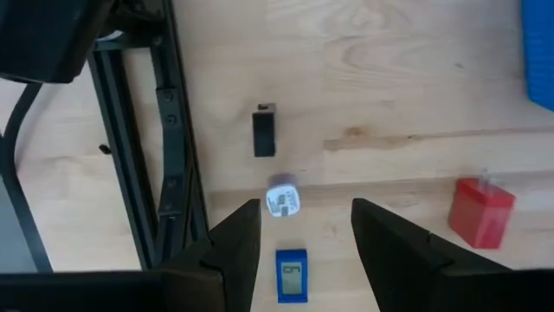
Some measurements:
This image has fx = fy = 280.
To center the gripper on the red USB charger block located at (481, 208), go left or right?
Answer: Right.
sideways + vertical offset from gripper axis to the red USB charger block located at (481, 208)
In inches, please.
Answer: 7.0 in right and 3.0 in down.
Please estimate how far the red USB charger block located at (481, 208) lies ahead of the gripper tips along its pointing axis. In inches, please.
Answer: About 5.2 in.
